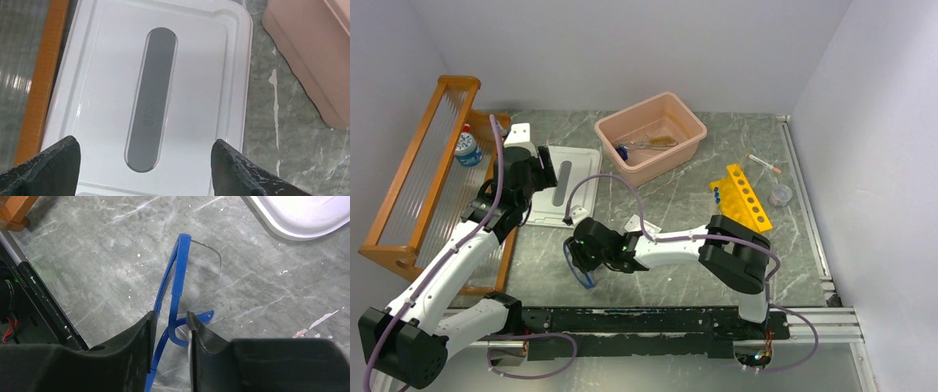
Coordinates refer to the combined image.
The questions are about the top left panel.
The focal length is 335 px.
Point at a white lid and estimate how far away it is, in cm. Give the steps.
Location: (93, 88)
Opposite edges: (54, 92), (243, 130)
Apparent size = √((243 − 54)² + (130 − 92)²) = 193 px
Physical size ≈ 21.2 cm
Distance from the camera = focal length × physical size ÷ apparent size = 335 × 21.2 ÷ 193 = 36.8 cm
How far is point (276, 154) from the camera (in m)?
0.38
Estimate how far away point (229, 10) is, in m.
0.41
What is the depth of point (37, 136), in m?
0.34
